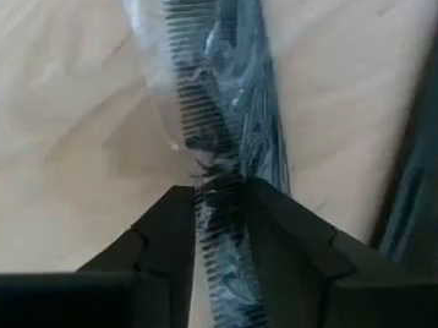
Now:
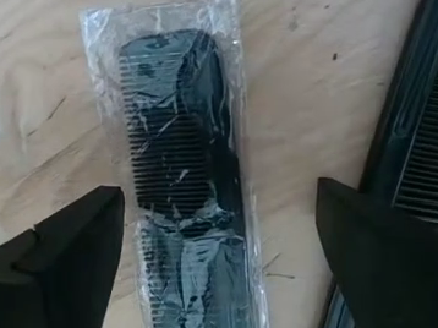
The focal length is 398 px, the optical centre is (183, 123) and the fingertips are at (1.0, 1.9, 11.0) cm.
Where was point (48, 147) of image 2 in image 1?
[103, 88]
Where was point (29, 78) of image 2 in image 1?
[87, 22]
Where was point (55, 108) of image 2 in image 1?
[113, 51]
